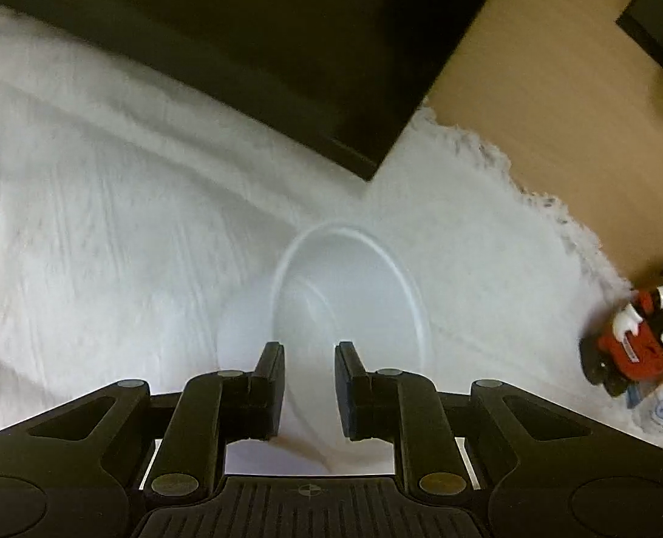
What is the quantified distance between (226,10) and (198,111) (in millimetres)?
94

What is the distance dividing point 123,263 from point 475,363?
32.1 cm

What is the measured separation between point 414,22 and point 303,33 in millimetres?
78

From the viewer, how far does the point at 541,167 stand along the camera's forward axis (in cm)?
45.1

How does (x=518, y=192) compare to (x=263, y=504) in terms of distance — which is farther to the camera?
(x=518, y=192)

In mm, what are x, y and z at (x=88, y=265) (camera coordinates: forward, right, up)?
(269, -158, 1)

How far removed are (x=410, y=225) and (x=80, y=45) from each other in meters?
0.344

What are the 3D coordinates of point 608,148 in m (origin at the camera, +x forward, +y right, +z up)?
(0.412, 0.298, 0.123)

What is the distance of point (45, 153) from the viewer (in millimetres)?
280

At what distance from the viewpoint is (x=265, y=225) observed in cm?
35.1

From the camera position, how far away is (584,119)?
0.401 meters

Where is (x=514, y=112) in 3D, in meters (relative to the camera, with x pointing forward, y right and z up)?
(0.419, 0.188, 0.156)

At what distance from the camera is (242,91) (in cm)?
32.9

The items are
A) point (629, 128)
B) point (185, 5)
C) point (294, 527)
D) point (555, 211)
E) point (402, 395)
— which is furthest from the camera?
point (555, 211)

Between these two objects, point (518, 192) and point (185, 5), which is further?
point (518, 192)

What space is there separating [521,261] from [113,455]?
1.501ft

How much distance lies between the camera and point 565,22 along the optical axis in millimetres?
342

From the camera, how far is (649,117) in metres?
0.373

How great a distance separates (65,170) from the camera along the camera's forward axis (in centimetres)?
28.2

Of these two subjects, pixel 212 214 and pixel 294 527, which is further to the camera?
pixel 212 214

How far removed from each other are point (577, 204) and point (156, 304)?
0.447m

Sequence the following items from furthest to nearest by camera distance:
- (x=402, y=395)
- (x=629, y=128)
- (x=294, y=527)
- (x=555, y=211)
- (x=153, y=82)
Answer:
(x=555, y=211) → (x=629, y=128) → (x=153, y=82) → (x=402, y=395) → (x=294, y=527)

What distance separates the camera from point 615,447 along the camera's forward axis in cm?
6.5
